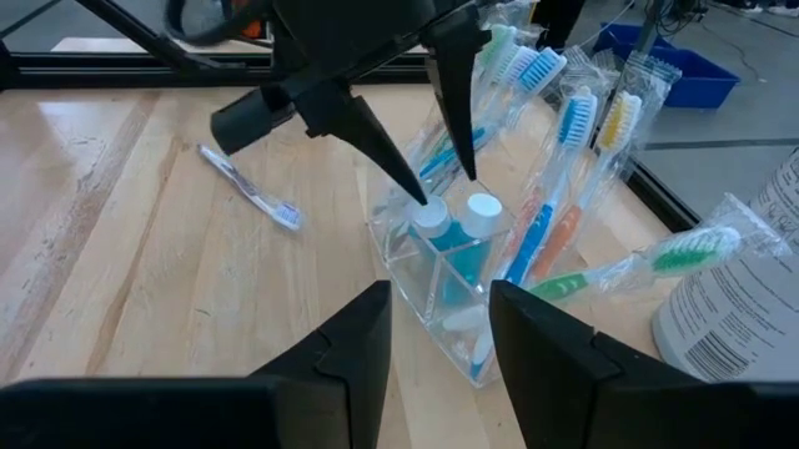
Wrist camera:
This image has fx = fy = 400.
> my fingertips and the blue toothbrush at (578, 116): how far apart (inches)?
6.5
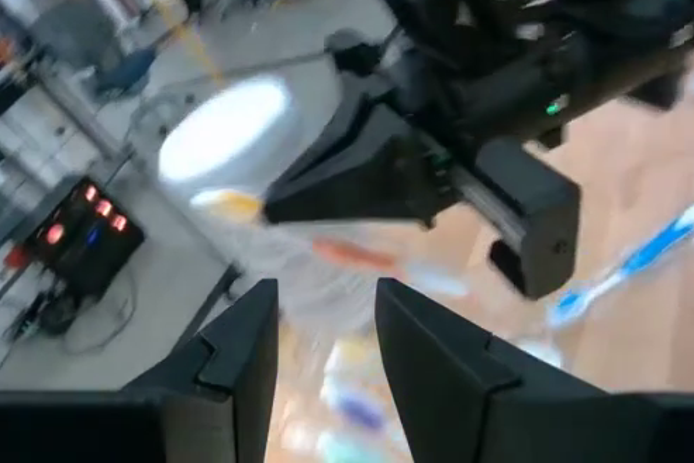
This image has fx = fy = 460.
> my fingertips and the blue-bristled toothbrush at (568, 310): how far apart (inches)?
11.8
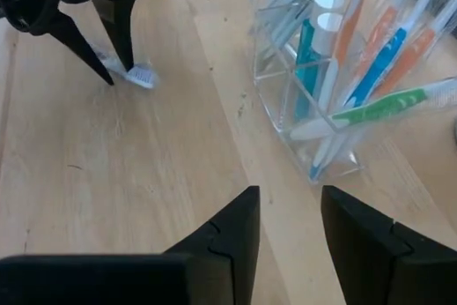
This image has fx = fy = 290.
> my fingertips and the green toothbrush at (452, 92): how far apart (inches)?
3.9
